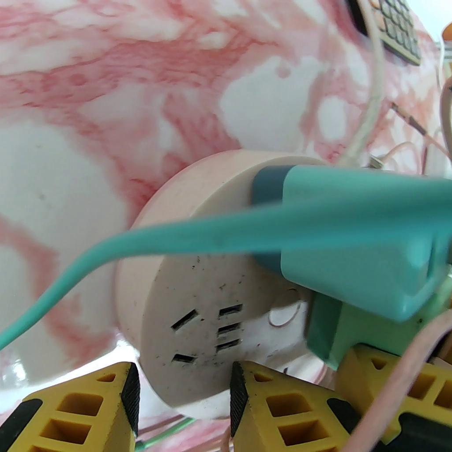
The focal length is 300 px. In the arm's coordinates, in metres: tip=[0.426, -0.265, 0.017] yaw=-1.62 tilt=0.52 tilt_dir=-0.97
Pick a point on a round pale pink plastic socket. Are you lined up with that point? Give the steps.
Round pale pink plastic socket: pixel (190, 309)
Spot straight below the gripper: (165, 364)
Error right in the picture ≈ 0.003 m
Error up in the picture ≈ 0.025 m
Picture right, in the arm's axes = (cos(yaw), sin(yaw)) = (cos(-1.62), sin(-1.62)) = (-0.049, -0.999)
Picture up, in the arm's axes = (-sin(yaw), cos(yaw)) = (0.999, -0.049)
Move = error right * picture right + error up * picture up = 0.003 * (-0.049, -0.999) + 0.025 * (0.999, -0.049) = (0.025, -0.004) m
Target = tip + move = (0.426, -0.265) + (0.025, -0.004) = (0.451, -0.269) m
Length of the move = sqrt(0.025^2 + (-0.004)^2) = 0.025 m
Lined up (within 0.02 m)? 0.025 >= 0.02, so no
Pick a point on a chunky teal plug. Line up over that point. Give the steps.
Chunky teal plug: pixel (349, 250)
Spot straight below the gripper: (165, 364)
Error right in the picture ≈ 0.025 m
Error up in the picture ≈ 0.046 m
Picture right, in the arm's axes = (cos(yaw), sin(yaw)) = (cos(-1.62), sin(-1.62)) = (-0.049, -0.999)
Picture up, in the arm's axes = (-sin(yaw), cos(yaw)) = (0.999, -0.049)
Move = error right * picture right + error up * picture up = 0.025 * (-0.049, -0.999) + 0.046 * (0.999, -0.049) = (0.045, -0.027) m
Target = tip + move = (0.426, -0.265) + (0.045, -0.027) = (0.471, -0.292) m
Length of the move = sqrt(0.045^2 + (-0.027)^2) = 0.052 m
Lined up before moving (within 0.02 m)? 0.052 >= 0.02, so no
